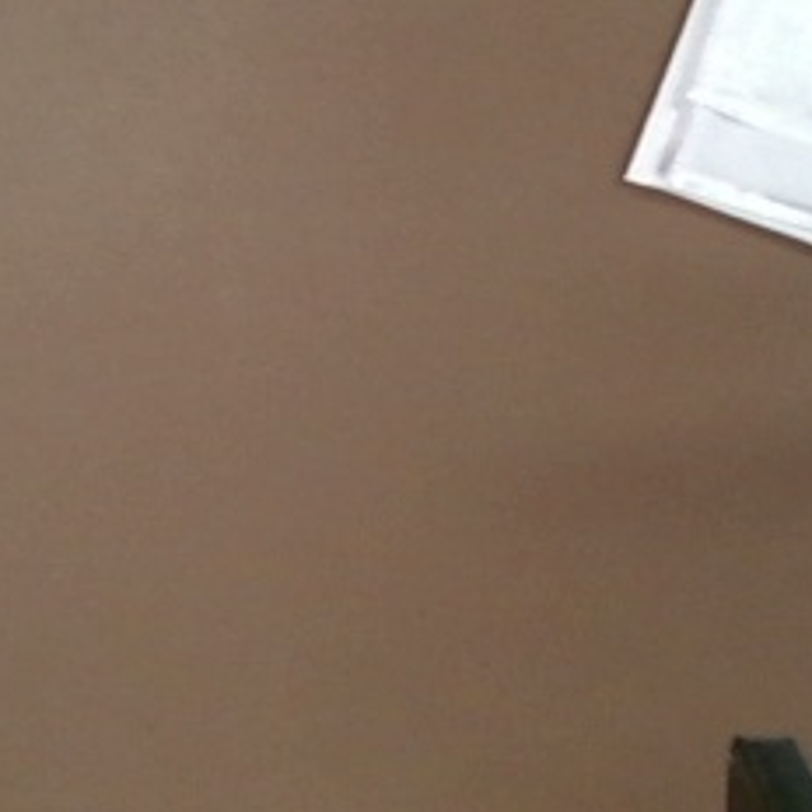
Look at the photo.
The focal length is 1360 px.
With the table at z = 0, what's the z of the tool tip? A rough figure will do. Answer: ~444 millimetres
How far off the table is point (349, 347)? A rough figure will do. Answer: ~0 millimetres
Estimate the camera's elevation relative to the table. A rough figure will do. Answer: ~604 millimetres
